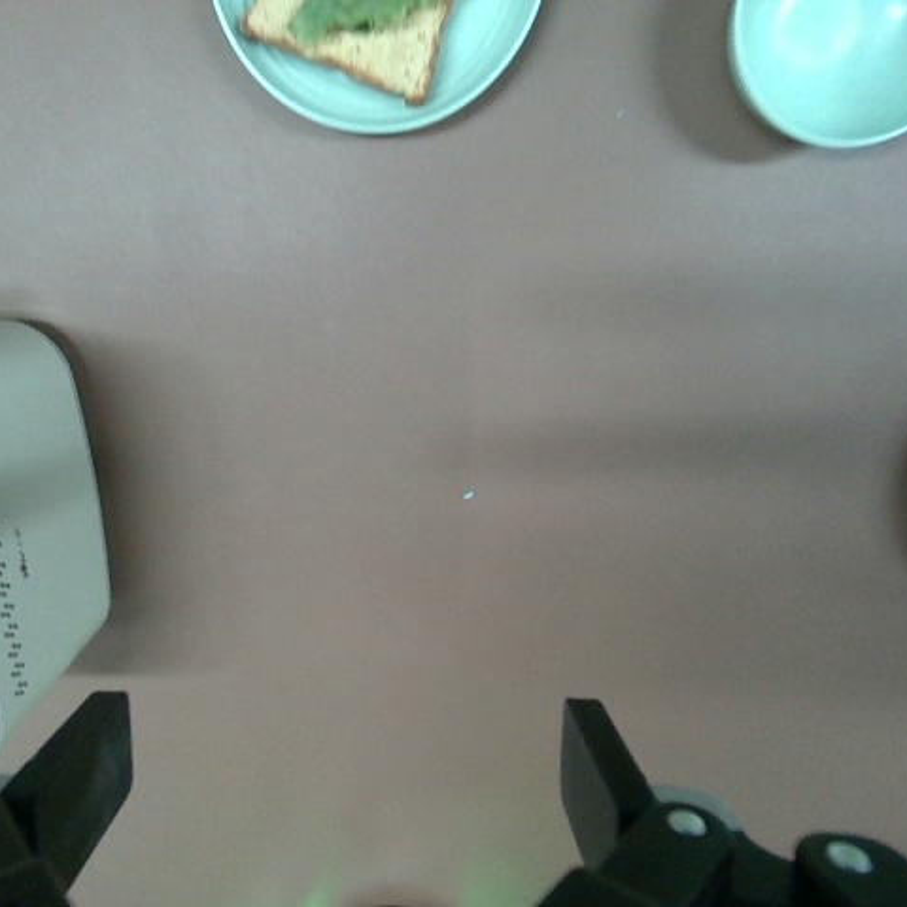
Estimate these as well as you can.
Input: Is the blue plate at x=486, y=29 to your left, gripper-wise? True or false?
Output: False.
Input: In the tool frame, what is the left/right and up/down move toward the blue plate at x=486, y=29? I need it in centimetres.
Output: right: 6.5; up: 29.4
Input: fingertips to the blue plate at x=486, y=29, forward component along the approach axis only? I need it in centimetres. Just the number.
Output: 29.4
